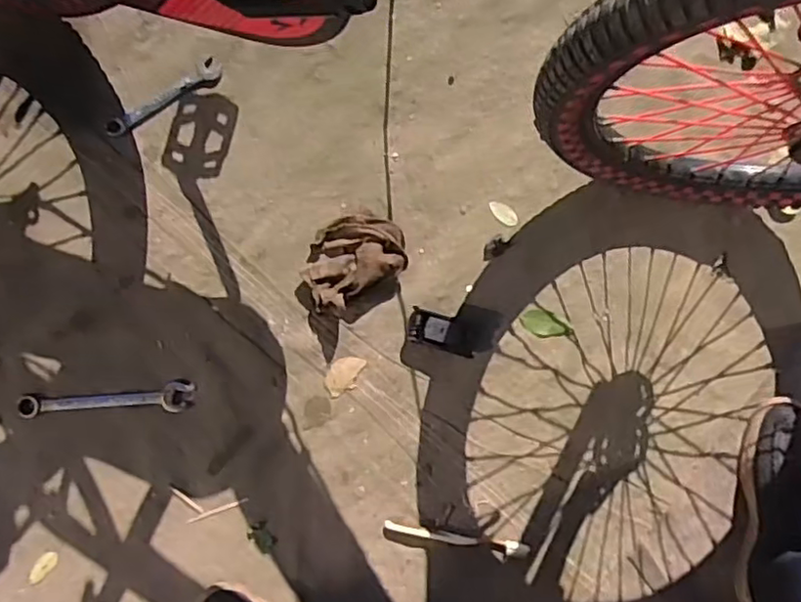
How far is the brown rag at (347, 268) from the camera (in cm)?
74.1
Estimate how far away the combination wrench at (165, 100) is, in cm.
73.2
